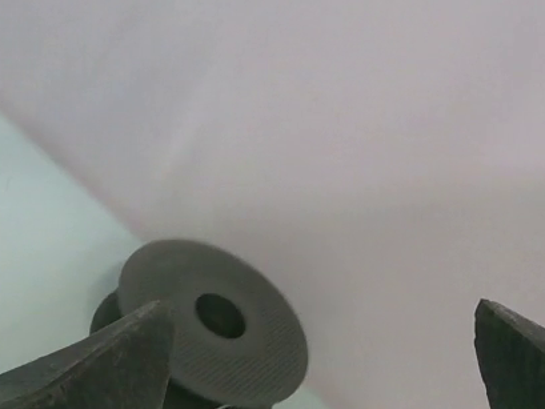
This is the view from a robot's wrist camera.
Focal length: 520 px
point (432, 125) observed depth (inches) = 19
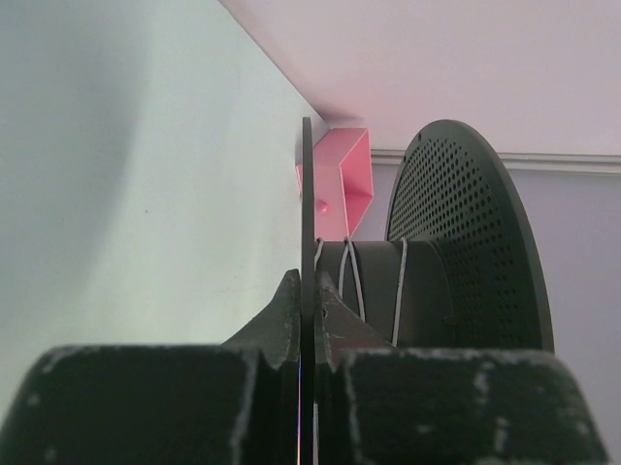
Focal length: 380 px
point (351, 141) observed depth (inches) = 26
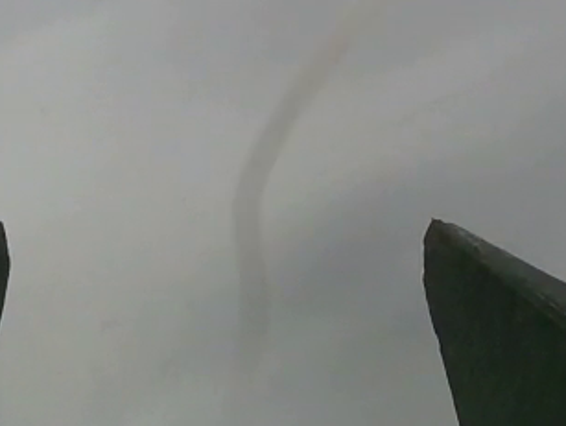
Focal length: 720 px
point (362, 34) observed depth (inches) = 18
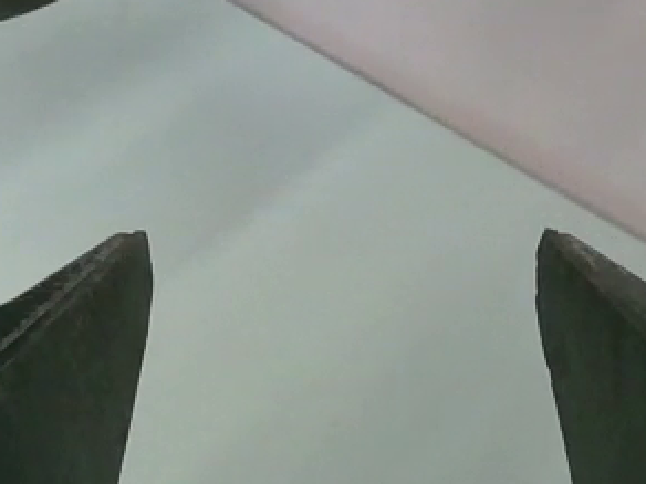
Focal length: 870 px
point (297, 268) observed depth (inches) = 23
